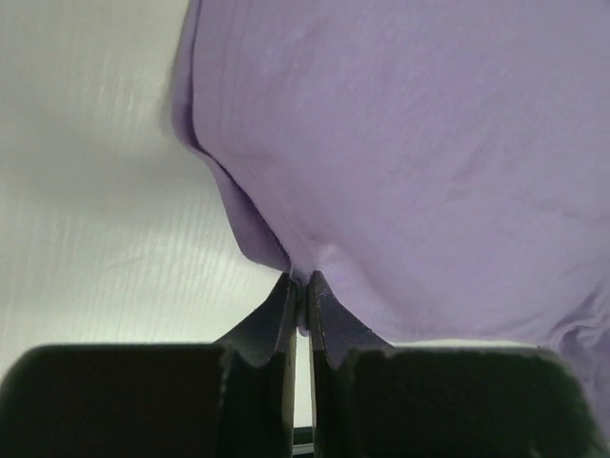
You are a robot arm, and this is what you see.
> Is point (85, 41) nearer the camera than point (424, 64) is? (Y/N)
Y
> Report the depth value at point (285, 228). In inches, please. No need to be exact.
Roughly 8 inches
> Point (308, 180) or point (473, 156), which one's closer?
Point (308, 180)
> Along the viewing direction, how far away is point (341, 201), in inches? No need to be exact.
Roughly 9 inches
